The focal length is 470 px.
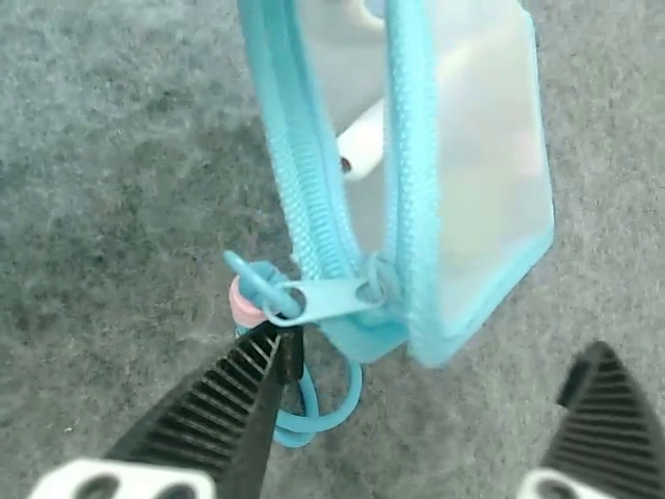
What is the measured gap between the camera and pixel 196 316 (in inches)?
7.58

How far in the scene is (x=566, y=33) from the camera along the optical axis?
292mm

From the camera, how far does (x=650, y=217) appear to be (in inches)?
12.36

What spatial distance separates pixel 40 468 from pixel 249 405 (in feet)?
0.408

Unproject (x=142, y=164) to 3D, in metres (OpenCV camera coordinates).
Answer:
(-0.080, -0.034, 0.188)

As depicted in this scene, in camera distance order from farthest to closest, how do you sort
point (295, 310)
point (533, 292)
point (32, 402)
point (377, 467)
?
point (533, 292) → point (377, 467) → point (32, 402) → point (295, 310)

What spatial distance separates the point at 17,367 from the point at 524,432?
239mm

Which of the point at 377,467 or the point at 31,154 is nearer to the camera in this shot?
the point at 31,154

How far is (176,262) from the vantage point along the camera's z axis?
191 millimetres

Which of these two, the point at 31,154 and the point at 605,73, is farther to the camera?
the point at 605,73

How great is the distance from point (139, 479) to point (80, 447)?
0.127 m

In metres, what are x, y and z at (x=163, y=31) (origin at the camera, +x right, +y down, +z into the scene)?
(-0.074, -0.090, 0.194)

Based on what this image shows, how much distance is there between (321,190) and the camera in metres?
0.118

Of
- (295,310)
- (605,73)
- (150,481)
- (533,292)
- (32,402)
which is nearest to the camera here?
(150,481)

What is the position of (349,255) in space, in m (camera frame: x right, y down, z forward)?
(0.002, 0.001, 0.120)

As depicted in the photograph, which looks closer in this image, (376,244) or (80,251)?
(80,251)

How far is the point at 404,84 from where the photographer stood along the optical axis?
0.087m

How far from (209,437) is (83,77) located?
15.9 cm

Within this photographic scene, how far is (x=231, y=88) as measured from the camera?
204 mm

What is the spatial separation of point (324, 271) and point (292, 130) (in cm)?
3.6

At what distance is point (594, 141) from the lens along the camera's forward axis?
296 mm

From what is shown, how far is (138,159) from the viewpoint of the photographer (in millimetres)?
188

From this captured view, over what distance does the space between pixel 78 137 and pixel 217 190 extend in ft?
0.179
